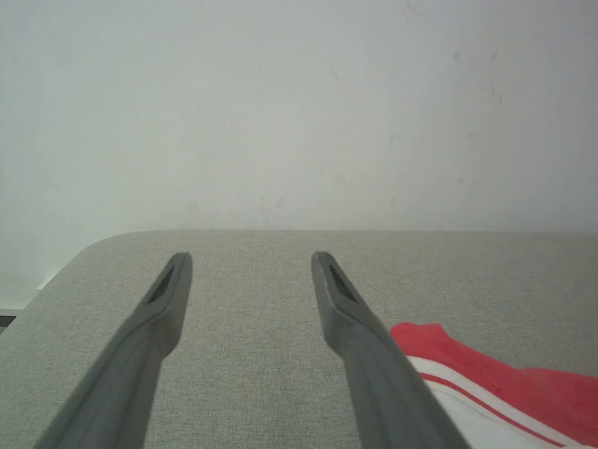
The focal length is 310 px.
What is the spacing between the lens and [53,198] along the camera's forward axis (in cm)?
59.6

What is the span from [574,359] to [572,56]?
0.54m

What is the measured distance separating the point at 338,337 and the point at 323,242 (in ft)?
1.23

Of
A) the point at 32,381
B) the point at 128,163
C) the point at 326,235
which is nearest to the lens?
the point at 32,381

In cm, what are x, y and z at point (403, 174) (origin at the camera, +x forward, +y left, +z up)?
(63.0, -20.3, 9.8)

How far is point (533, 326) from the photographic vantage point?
313mm

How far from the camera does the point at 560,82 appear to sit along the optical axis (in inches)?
22.35

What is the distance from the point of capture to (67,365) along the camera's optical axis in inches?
9.86

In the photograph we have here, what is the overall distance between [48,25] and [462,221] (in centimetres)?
86.6

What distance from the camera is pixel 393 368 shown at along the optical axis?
67 mm

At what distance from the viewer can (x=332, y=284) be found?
0.09 metres

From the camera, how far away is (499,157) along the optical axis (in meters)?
0.63

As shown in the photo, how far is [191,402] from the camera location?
22.8 centimetres

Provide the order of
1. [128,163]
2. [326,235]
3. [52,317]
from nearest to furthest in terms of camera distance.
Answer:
[52,317], [326,235], [128,163]

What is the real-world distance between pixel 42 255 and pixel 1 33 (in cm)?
47.6

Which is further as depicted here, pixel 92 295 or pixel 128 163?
pixel 128 163

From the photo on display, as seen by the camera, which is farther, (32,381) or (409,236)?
(409,236)

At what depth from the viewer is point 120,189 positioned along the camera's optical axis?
598 millimetres

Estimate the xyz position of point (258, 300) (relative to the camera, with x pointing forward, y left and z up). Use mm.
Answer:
(329, 43, -82)

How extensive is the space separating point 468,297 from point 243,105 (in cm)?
44.5

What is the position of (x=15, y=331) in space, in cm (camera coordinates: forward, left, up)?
(29.6, 30.6, -11.7)

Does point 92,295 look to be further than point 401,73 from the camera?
No
